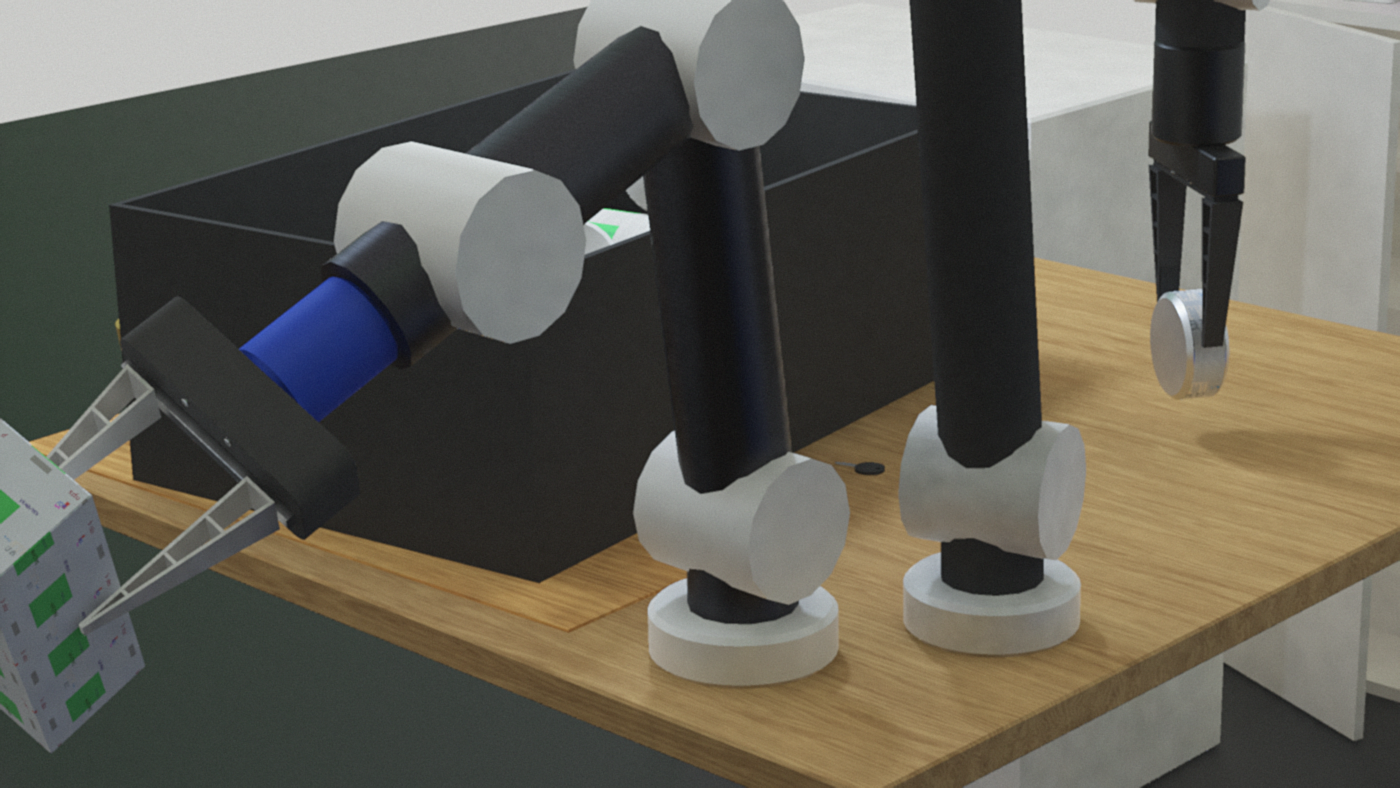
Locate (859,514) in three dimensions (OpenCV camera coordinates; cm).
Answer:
(11.8, 8.9, 211.8)

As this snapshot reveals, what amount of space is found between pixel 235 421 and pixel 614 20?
377 millimetres

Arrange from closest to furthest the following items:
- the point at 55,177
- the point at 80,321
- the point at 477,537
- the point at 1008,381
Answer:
the point at 1008,381, the point at 477,537, the point at 80,321, the point at 55,177

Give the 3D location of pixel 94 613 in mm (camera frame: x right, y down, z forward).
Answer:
(-308, 111, 1450)

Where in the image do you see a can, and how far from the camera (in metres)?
(1185, 349), 2.202 metres

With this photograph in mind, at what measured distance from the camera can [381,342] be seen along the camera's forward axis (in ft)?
5.015

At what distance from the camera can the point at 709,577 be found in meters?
1.830

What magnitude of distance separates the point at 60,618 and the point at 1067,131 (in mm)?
1832

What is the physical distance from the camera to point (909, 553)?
6.697 feet

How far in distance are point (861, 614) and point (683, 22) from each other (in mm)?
467

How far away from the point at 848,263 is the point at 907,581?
43.1 centimetres

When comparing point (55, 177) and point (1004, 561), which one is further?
point (55, 177)

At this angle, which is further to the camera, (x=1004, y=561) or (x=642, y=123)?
(x=1004, y=561)

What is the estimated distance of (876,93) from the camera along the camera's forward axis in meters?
3.168

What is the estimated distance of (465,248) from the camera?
1.514m

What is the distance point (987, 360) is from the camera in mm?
1804

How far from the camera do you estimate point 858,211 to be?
7.432ft

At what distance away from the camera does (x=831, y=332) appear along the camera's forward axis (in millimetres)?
2262
